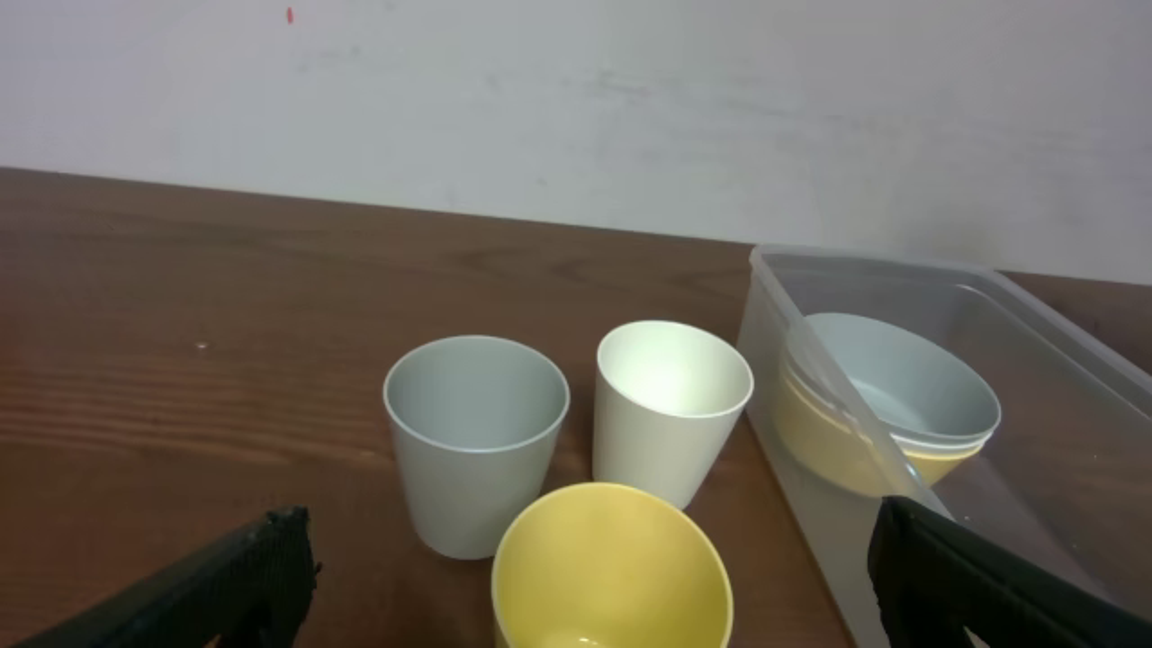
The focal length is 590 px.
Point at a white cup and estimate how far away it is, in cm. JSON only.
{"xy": [674, 375], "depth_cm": 32.1}
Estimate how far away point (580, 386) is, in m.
0.395
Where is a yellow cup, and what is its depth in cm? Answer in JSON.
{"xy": [609, 576], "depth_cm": 22.6}
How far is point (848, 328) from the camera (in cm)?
37.8
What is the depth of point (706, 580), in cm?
19.7
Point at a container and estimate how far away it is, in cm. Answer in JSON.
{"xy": [1050, 494], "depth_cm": 34.3}
